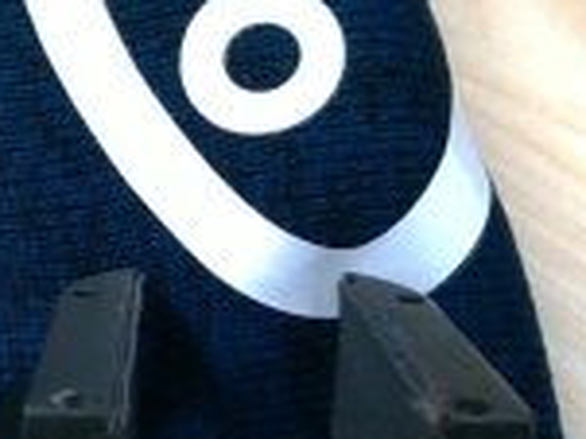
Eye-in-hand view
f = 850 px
| closest to lens, the surface at (421,5) or the surface at (246,339) | the surface at (246,339) |
| the surface at (60,238) distance to camera | 11.8 centimetres |
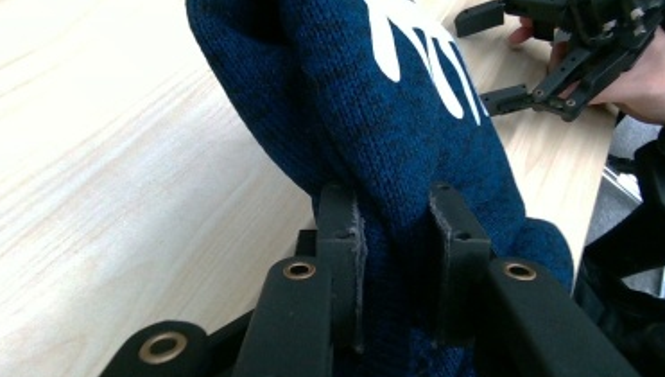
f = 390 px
| closest to lens, the surface at (318,307) or the surface at (266,245) | the surface at (318,307) |
| the surface at (407,94) distance to camera | 11.1 centimetres |
